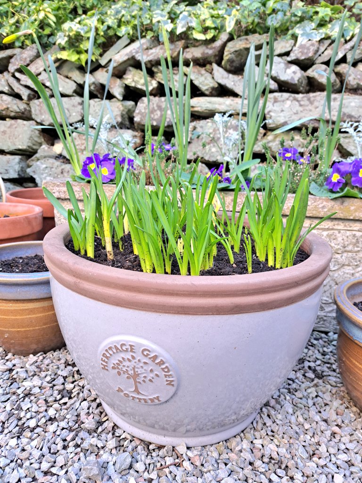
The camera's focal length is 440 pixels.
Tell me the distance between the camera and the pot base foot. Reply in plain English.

Looks like 673 mm.

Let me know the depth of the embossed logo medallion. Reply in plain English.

Looks like 568 mm.

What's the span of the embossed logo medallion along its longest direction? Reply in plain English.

Around 112 mm, longest side.

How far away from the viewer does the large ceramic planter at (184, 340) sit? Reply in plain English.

Depth: 545 mm.

